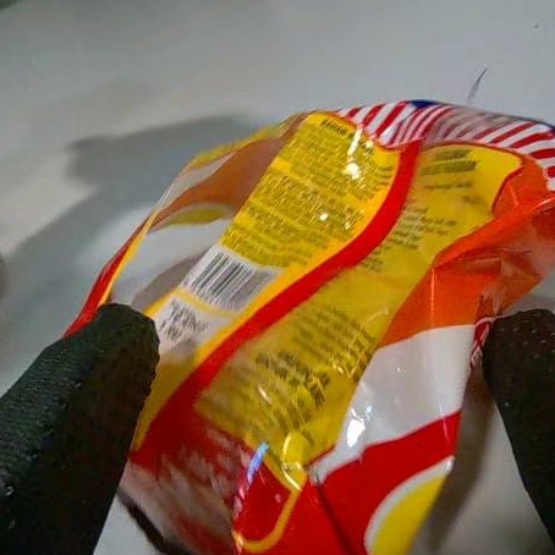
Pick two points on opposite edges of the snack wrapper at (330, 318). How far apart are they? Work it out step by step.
Real span: about 11.9 cm
Edges: (163, 536), (490, 113)
Apparent span = sqrt((490 - 163)^2 + (536 - 113)^2) = 535 px
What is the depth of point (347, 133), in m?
0.128
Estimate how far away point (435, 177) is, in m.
0.108
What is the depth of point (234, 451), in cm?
8.4
